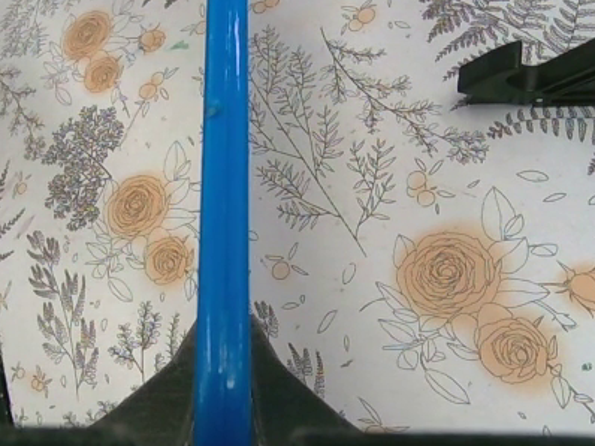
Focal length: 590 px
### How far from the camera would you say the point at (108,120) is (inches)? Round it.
From the lens, the point at (108,120) is about 14 inches away.

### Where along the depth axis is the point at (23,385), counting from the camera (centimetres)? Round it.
The point at (23,385) appears at a camera distance of 30 centimetres.

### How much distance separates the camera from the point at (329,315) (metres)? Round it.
The point at (329,315) lies at roughly 0.27 metres from the camera.

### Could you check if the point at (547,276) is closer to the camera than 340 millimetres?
Yes.

